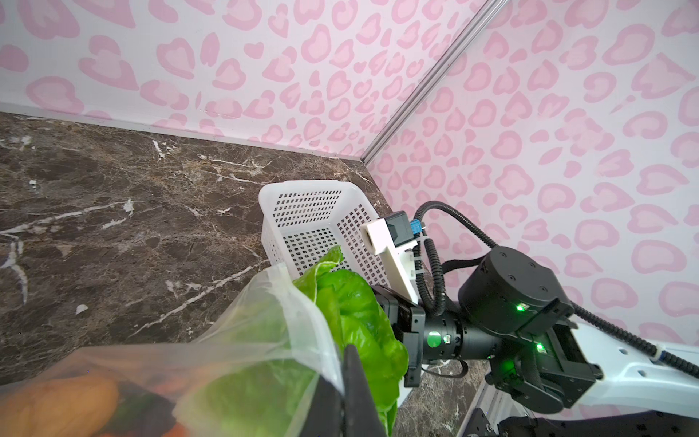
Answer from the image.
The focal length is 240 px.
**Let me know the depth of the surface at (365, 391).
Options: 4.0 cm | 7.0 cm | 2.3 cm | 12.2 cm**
7.0 cm

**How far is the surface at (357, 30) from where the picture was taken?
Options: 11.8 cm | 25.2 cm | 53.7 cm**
53.7 cm

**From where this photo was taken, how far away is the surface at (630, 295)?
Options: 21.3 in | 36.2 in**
21.3 in

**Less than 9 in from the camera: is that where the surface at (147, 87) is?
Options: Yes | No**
No

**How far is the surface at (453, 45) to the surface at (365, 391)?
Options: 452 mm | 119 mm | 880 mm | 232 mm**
880 mm

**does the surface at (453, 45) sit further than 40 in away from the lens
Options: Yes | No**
No

